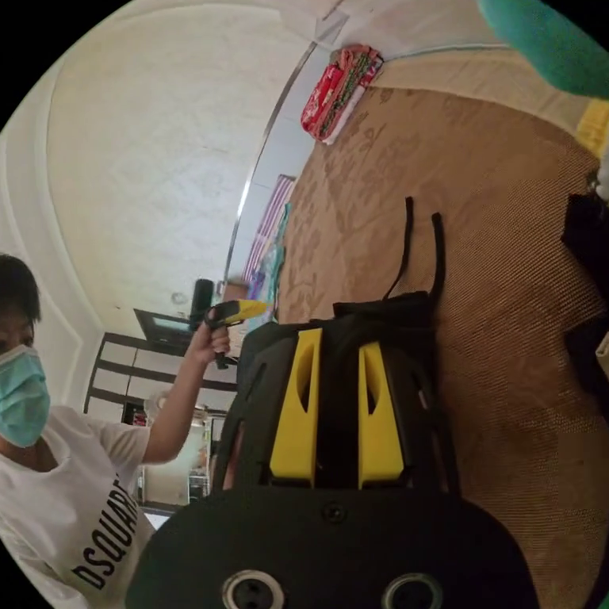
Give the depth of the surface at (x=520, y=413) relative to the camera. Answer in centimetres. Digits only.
11.5

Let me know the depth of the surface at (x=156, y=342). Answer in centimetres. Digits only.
412.2

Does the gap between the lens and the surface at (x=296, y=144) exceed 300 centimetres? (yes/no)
No.

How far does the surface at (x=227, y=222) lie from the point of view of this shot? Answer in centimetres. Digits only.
208.0

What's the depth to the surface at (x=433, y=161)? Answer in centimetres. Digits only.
30.0

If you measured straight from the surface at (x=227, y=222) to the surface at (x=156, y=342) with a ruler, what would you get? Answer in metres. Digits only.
3.441

